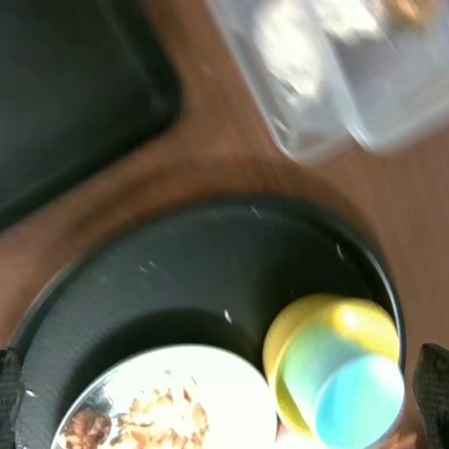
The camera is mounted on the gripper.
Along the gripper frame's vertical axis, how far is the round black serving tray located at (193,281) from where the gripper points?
10.9cm down
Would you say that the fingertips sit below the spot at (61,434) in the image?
no
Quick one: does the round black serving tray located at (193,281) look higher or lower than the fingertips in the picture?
higher
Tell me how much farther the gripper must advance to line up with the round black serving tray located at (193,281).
about 20.0cm
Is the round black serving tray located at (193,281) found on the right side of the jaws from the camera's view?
no
